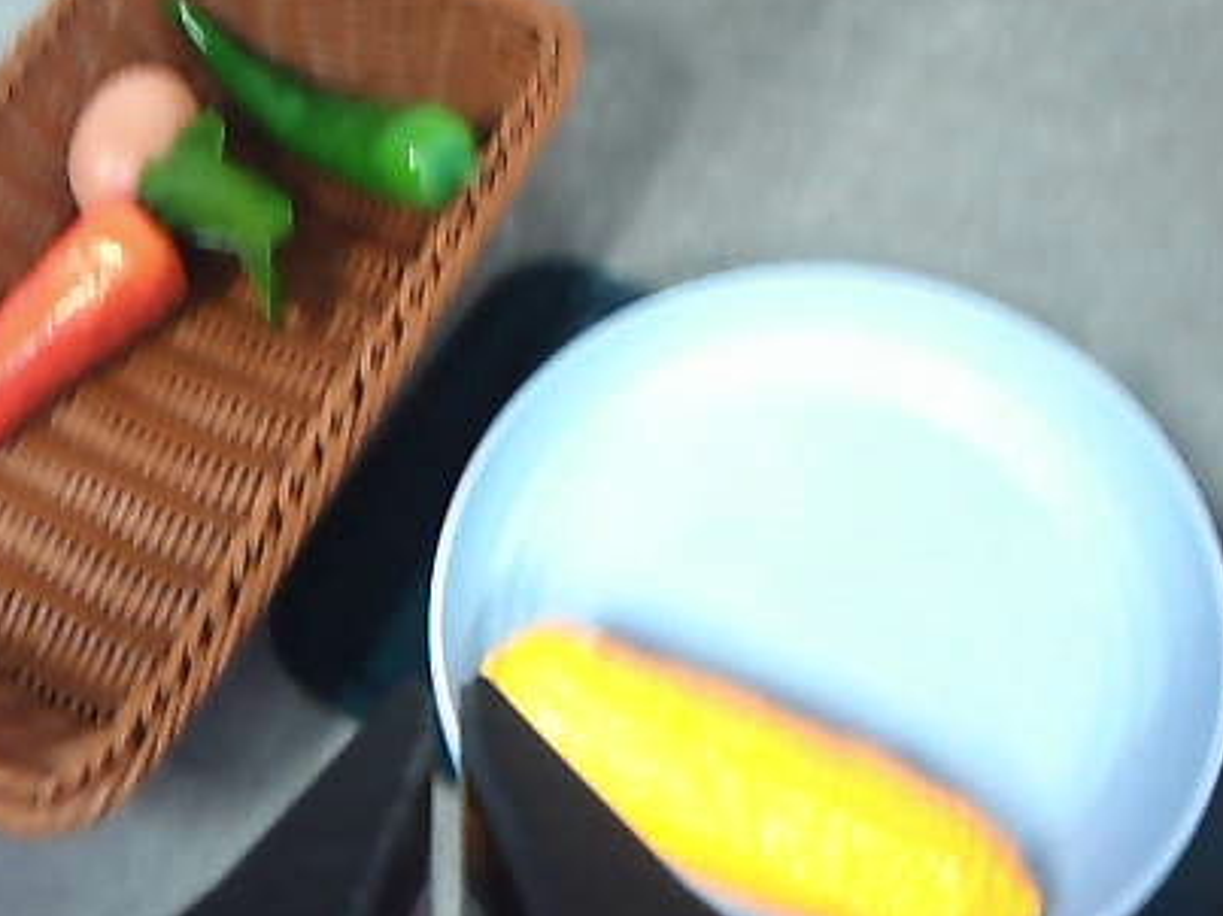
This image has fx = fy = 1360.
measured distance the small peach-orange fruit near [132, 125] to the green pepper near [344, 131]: 7 cm
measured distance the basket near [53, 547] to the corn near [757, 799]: 23 cm
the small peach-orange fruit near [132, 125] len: 6 cm
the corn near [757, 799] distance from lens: 32 cm
